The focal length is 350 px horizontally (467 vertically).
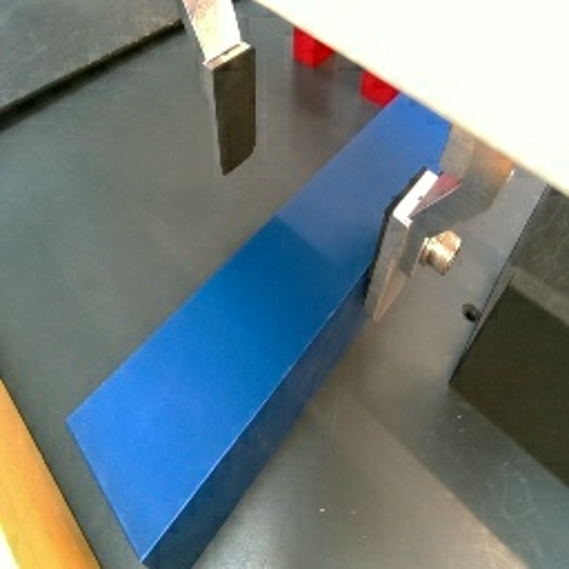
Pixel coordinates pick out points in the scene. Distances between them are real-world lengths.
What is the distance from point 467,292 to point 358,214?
0.221 feet

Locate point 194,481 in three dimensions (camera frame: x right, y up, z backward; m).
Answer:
(-0.020, -0.036, -0.085)

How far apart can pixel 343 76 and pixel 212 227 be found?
0.470ft

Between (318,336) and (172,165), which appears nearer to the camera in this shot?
(318,336)

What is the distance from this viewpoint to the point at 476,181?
91 millimetres

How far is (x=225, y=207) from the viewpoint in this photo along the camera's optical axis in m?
0.186

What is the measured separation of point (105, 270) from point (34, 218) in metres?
0.054

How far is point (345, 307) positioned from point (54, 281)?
13.6cm

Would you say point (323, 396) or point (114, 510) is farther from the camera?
point (323, 396)

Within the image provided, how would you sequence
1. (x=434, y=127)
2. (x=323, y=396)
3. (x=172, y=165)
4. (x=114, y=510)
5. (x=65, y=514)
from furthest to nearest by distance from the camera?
(x=172, y=165), (x=434, y=127), (x=323, y=396), (x=65, y=514), (x=114, y=510)

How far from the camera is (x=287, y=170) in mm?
201

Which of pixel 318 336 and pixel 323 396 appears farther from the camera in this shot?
pixel 323 396

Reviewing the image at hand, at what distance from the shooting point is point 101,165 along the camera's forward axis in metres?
0.204

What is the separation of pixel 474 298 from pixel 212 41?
137 millimetres

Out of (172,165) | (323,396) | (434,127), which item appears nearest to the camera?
(323,396)

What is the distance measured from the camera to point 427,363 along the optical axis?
142mm

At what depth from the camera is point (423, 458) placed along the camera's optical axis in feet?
0.405

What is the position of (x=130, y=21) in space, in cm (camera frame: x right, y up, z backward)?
(-11.1, 15.1, -26.0)

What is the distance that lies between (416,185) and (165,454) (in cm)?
9.9

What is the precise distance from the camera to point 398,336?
148mm

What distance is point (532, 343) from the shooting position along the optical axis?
10.3 centimetres

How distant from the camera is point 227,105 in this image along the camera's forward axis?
0.134m

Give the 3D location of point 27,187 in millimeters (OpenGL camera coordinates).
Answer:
(-141, 42, -195)
